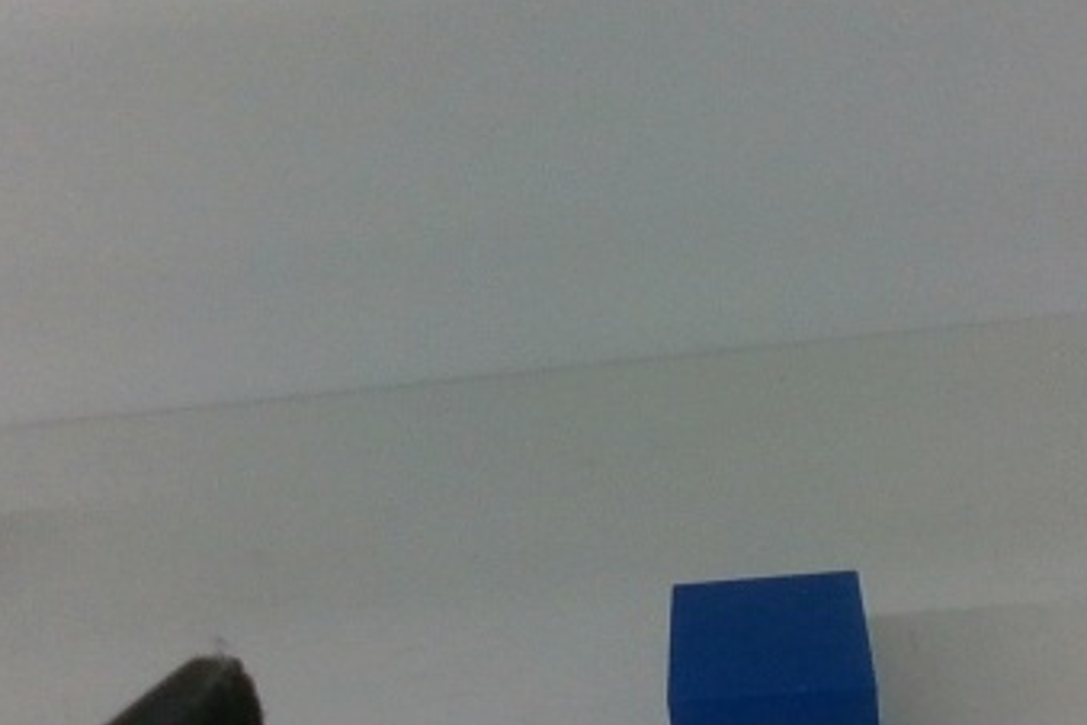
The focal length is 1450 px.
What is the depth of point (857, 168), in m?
0.633
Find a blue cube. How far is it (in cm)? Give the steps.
Location: (774, 681)
Edge pixels: (673, 722), (877, 707)
Span in pixels = sqrt((877 - 673)**2 + (722 - 707)**2) = 205 px
Real span ~ 4.8 cm
Distance = focal length * real span / span in pixels = 1450 * 4.8 / 205 = 34.0 cm
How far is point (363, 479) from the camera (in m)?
0.587
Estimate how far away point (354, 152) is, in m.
0.635
